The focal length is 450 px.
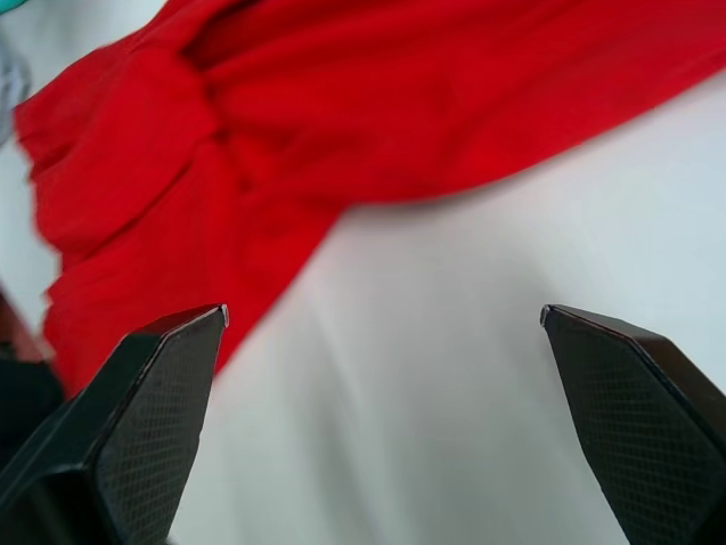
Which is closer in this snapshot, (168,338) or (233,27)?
(168,338)

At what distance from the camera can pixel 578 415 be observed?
0.289 ft

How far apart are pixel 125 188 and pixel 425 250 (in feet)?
0.482

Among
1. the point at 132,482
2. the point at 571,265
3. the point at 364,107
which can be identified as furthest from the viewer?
the point at 364,107

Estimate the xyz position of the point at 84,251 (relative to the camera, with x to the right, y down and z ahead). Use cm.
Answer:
(-14.1, -1.1, 22.5)

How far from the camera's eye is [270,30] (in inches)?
8.03

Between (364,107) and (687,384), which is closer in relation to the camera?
(687,384)

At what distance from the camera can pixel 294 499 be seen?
0.549 feet

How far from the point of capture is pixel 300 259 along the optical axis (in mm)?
180

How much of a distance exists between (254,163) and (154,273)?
0.228 ft

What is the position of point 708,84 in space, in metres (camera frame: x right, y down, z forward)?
(0.090, -0.049, 0.115)

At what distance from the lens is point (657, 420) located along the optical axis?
65 millimetres

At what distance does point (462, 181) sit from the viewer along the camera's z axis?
14.9cm

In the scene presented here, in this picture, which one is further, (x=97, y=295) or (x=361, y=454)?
(x=97, y=295)

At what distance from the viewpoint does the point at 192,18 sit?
204 mm

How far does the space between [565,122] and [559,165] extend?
0.047 feet

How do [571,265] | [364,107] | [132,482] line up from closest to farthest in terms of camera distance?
[132,482] → [571,265] → [364,107]

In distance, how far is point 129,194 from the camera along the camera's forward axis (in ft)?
0.680

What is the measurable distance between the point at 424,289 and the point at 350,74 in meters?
0.094

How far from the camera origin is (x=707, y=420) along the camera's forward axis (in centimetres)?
5.8

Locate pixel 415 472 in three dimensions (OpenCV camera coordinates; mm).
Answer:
(17, 64, 143)

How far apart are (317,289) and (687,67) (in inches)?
5.31

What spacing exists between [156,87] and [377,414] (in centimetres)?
17.7
